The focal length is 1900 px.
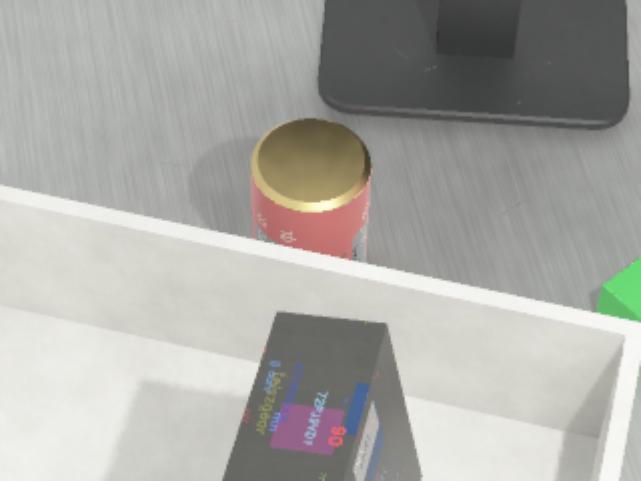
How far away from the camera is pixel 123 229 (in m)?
1.12

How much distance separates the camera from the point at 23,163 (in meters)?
1.30

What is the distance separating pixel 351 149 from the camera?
1.17m

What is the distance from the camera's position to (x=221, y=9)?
1385 mm

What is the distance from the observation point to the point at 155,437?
1.17m

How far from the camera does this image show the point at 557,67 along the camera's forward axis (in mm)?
1344
